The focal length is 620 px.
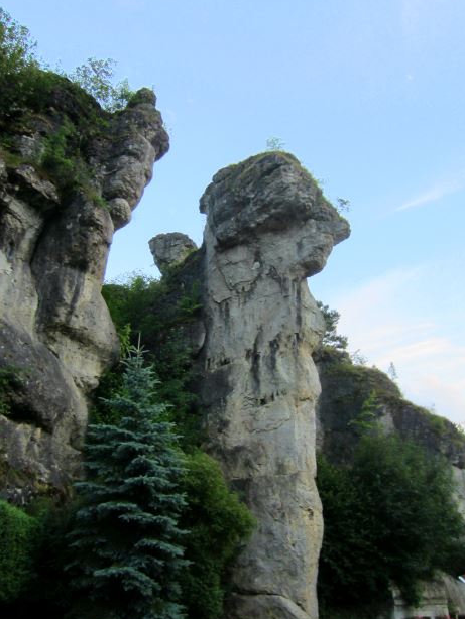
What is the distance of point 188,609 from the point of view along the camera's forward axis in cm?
1551

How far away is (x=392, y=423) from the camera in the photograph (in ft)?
101

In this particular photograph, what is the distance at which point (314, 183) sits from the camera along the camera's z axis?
25.9 metres

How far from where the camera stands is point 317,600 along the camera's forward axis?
20.7m

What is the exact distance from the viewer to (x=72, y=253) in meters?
20.9

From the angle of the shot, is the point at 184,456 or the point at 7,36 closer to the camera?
the point at 184,456

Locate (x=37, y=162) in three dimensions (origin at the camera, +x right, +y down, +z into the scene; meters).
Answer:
(-6.76, -5.10, 21.35)

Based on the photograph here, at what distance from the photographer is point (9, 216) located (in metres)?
19.8

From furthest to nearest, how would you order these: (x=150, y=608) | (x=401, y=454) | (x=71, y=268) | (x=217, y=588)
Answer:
(x=401, y=454) → (x=71, y=268) → (x=217, y=588) → (x=150, y=608)

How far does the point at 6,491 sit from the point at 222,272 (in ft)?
44.3

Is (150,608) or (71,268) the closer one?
(150,608)

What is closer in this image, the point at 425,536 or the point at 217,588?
the point at 217,588

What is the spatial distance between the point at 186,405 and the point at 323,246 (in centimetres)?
827

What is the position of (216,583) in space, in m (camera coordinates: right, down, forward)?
(-0.41, 7.02, 15.71)

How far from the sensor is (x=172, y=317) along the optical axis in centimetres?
2657

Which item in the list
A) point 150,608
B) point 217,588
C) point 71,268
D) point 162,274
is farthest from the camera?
point 162,274

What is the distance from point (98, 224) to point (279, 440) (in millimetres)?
9885

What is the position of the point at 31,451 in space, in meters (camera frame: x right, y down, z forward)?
(-5.52, 3.90, 16.81)

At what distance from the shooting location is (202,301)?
26.7m

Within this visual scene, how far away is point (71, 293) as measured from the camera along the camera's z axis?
20566 millimetres

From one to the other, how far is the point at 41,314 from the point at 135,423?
22.0ft

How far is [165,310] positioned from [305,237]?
6.94 m

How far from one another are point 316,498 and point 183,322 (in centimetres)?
924
